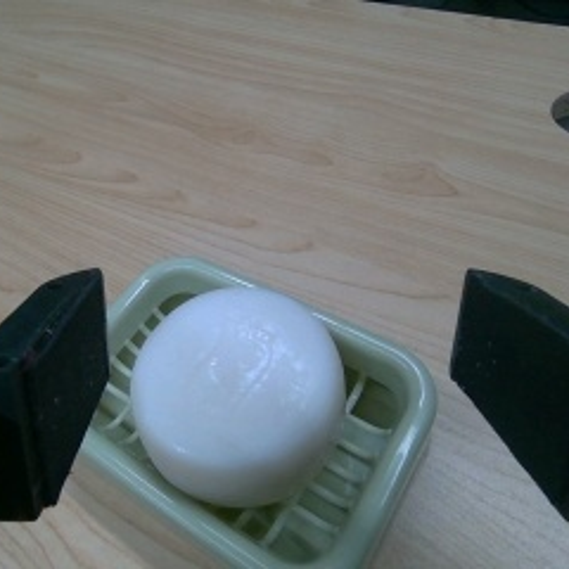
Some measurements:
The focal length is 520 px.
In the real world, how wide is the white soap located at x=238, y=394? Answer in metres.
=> 0.065 metres
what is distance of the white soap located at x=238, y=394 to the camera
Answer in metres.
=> 0.147 metres
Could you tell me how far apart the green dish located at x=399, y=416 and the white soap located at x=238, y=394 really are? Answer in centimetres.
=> 5.3 centimetres
